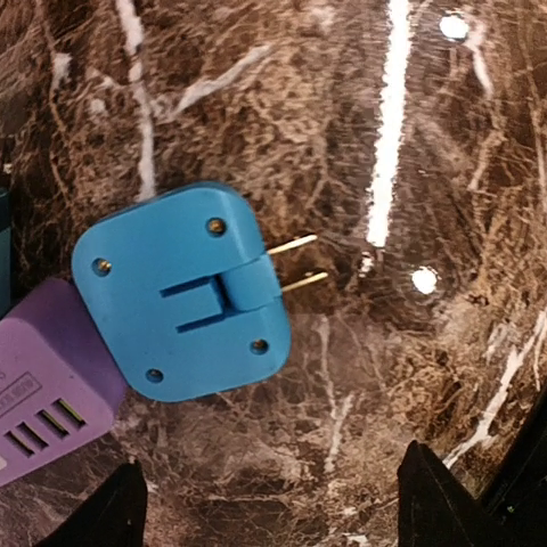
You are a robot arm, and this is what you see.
Q: If you kept only the pixel columns with index above width / 2, would the plug at (178, 284) still be visible?
A: no
Q: Does nudging the purple power strip at (39, 390) toward the right edge of the picture mean closing in on the plug at (178, 284) sideways?
A: yes
Q: If rows were numbered upward starting from the bottom edge, which of the plug at (178, 284) or the purple power strip at (39, 390) would be in a higher-numbered row?
A: the plug
Q: Would you disagree or agree with calling it a mistake to say the purple power strip at (39, 390) is right of the gripper from the camera's view?
A: agree
